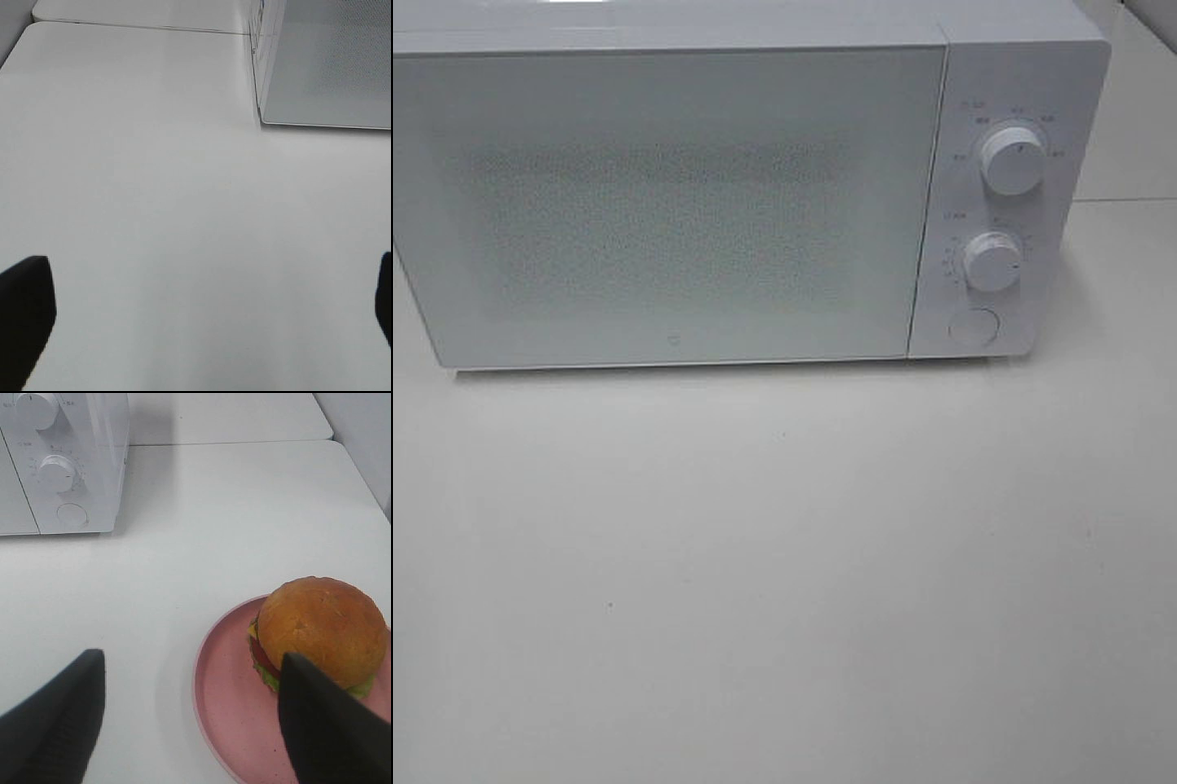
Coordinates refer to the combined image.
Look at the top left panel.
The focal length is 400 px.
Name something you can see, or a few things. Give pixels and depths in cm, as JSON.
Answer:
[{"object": "table", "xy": [162, 163], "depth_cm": 47.6}]

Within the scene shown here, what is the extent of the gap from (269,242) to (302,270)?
0.04m

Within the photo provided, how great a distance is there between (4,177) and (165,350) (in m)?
0.26

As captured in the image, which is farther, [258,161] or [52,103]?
[52,103]

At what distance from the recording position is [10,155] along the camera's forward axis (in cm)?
47.6

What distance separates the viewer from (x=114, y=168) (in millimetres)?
467

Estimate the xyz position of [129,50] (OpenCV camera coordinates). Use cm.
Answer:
(-10.3, -22.9, 63.2)

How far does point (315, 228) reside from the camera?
421 mm

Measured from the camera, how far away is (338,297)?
0.37 meters

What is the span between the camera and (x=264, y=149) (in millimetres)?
497

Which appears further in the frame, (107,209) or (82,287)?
(107,209)

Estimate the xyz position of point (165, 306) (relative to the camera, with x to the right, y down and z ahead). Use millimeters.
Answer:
(-26, 97, 360)

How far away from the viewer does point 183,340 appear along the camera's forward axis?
34.1 cm

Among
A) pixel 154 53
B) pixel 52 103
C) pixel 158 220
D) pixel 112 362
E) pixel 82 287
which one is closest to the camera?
pixel 112 362

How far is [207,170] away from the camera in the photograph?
0.47 meters

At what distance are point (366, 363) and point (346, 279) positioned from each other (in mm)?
77

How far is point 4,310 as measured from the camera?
0.10 meters

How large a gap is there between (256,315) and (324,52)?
0.930ft
